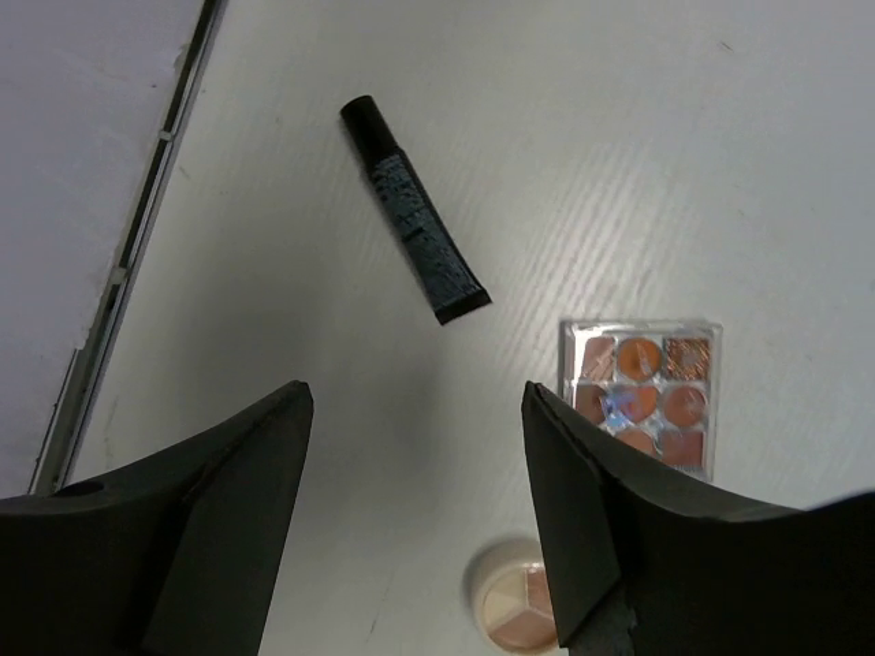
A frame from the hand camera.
**Question:** Would a sideways shift to the camera's left take the gripper away from or toward the palette at 639,379?
**Answer:** away from

**Question:** Plotting raw top-origin pixel (x, y) centers on a standard y-up chart, which point sits nearer the chart's bottom, the palette at 639,379 or the round compact at 512,607?
**Answer:** the palette

**Question:** To spot the palette at 639,379 near the end of an edge-to-edge sweep of the photo, should the sweep begin at the right or left edge?
**Answer:** left

**Question:** In OpenGL-style texture coordinates with v = 0 at the bottom of the image, which has the smaller v, the round compact at 512,607 or the palette at 639,379?
**Answer:** the round compact

